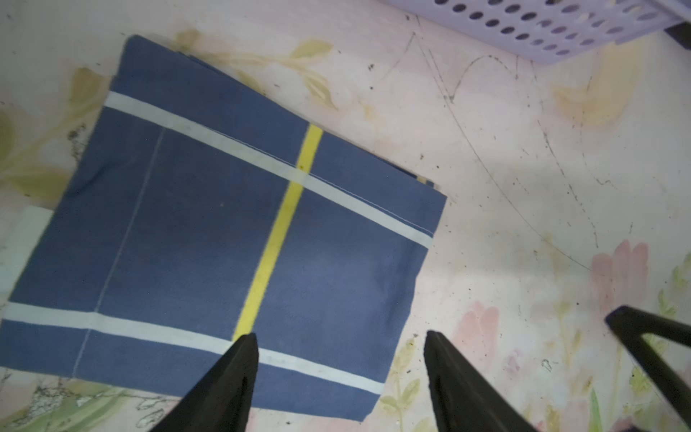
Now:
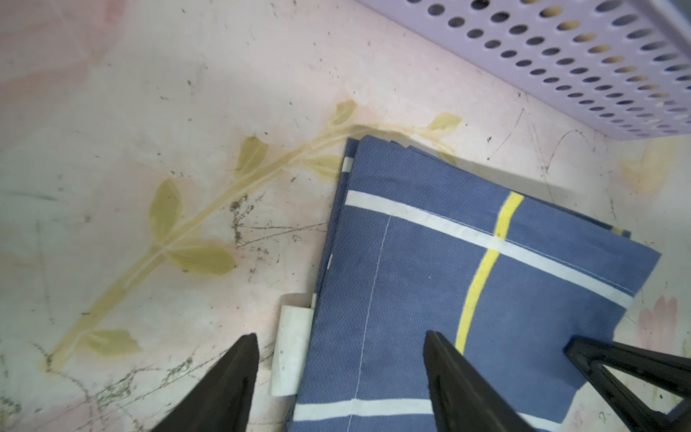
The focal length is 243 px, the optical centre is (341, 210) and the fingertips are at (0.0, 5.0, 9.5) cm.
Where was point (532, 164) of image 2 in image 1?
[430, 94]
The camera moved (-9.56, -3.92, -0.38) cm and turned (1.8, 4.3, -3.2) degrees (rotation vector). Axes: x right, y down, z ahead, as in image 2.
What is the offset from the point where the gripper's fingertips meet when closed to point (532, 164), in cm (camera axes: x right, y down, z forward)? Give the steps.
In image 1: (430, 94)
Lens distortion: small
Corrected for the turn = (430, 94) rotated by (-1.8, -4.3, 3.2) degrees = (415, 110)
Shift in x = 415 − 532 = -117 px
Pixels from centre = 415 − 341 = 74 px
Depth = (focal length × move right − pixels from centre × move ahead) / shift = (243 × (-9.56) − 74 × (-0.38)) / (-117) = (-2323.08 − (-28.12)) / (-117) = -2294.96 / (-117) = 19.6 cm
Right of the camera ≈ 15.4 cm
Down from the camera ≈ -3.5 cm
Offset = (right, down, depth) − fingertips = (15.4, -3.5, 19.6) − (0.0, 5.0, 9.5) = (15.4, -8.5, 10.1) cm
Between the fingers? no
